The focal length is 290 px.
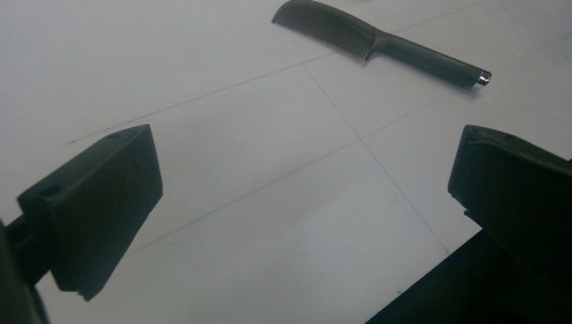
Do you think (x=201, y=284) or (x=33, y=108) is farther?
(x=33, y=108)

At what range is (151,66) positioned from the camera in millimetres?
249

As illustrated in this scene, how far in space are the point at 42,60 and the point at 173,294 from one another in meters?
0.22

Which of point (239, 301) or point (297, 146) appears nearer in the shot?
point (239, 301)

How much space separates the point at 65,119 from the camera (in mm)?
213

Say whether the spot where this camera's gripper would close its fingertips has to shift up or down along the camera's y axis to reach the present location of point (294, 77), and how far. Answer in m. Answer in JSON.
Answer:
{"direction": "up", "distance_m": 0.072}

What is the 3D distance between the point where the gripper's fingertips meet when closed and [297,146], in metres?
0.13

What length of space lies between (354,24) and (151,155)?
27.9cm

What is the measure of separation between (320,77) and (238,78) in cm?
7.6

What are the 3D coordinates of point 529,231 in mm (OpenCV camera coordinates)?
(56, 16, 67)

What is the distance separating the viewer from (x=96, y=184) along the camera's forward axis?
63 mm

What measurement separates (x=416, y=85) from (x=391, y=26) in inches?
3.36

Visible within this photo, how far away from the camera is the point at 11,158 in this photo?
0.19 m

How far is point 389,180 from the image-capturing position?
23.2 cm

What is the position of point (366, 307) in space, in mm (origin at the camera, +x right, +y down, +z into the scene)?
(51, 92, 185)

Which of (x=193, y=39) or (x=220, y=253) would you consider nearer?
(x=220, y=253)

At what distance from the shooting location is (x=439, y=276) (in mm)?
202

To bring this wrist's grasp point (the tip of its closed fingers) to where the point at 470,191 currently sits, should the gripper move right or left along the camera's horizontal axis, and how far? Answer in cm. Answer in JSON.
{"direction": "right", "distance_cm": 4.7}

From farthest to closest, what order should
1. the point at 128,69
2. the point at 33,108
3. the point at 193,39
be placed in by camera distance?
the point at 193,39 → the point at 128,69 → the point at 33,108

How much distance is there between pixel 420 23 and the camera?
1.092 feet

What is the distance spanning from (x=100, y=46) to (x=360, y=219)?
259 millimetres

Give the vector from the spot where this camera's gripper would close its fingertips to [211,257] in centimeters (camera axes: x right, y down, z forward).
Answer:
(-5.2, 6.5, 7.7)

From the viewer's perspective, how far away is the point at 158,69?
248 millimetres

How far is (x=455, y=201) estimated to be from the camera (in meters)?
0.23

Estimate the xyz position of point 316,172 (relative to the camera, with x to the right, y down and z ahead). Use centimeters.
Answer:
(2.3, 0.8, 22.5)

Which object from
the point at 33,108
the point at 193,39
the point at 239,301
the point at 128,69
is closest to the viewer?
the point at 239,301

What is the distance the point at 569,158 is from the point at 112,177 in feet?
1.20
